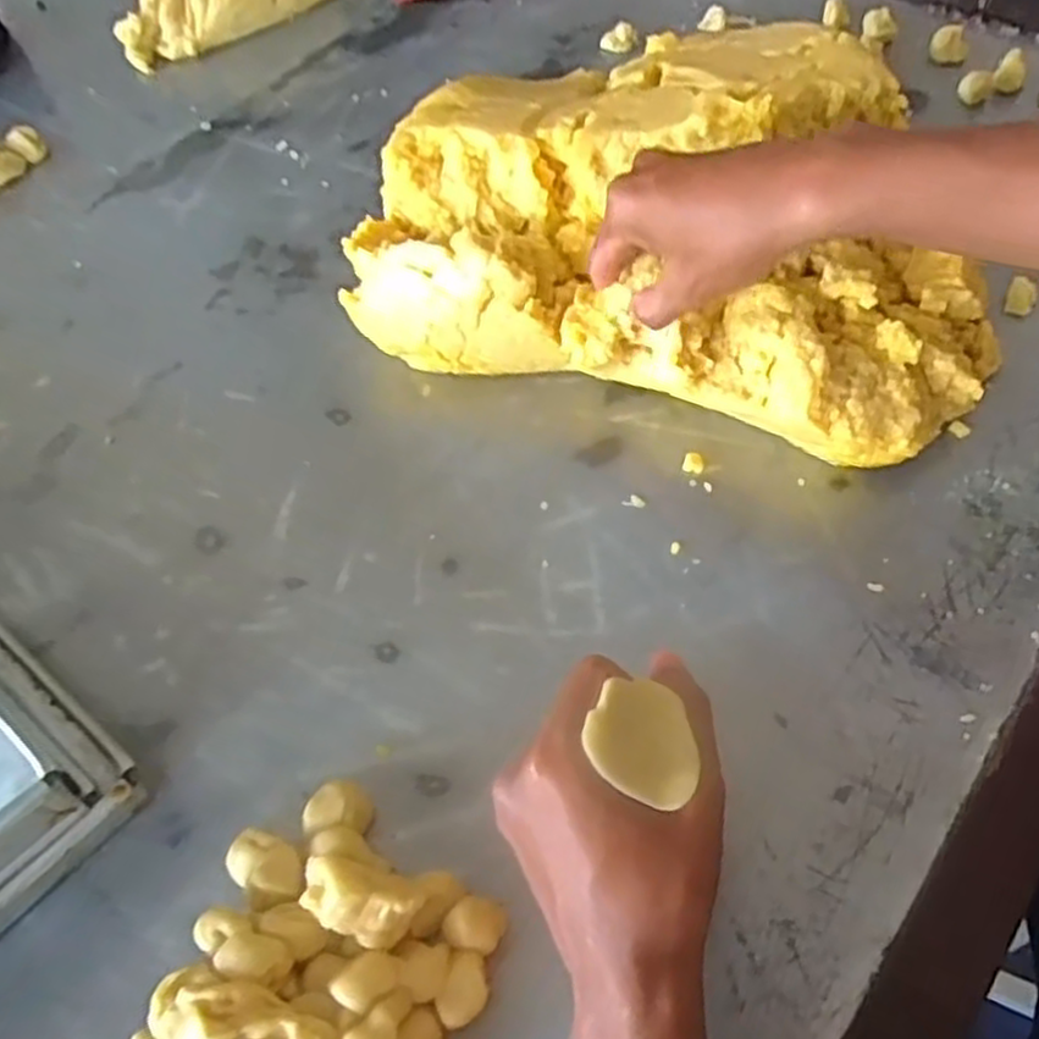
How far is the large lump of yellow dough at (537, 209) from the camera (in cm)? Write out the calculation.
Opposite edges: (354, 229), (995, 374)
True span ≈ 34.9 cm
Span in pixels = √((995 − 354)² + (374 − 229)²) = 657 px
Focal length ≈ 870 px
Depth = focal length × true span ÷ span in pixels = 870 × 34.9 ÷ 657 = 46.2 cm
